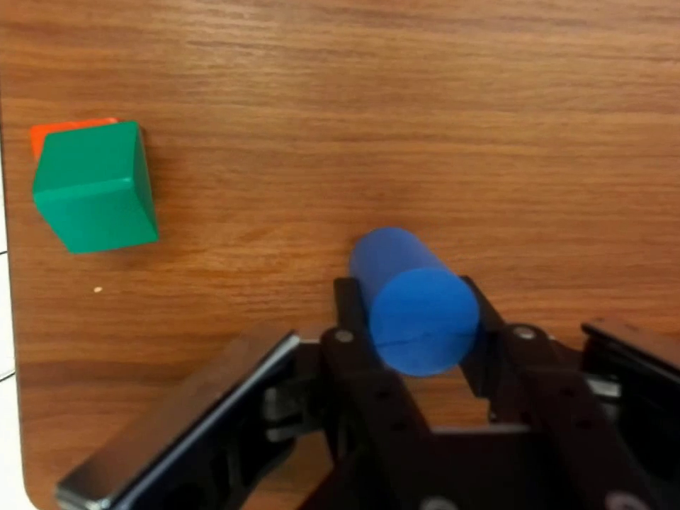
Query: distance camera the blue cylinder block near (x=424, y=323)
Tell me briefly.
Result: Maybe 143 millimetres.
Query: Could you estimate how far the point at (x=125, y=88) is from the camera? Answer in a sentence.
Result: The depth is 190 millimetres.
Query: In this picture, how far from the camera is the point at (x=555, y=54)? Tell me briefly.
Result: 202 millimetres or so.
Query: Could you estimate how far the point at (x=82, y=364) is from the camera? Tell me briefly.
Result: Somewhere near 205 millimetres.
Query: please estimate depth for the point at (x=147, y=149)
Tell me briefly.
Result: 194 millimetres from the camera.
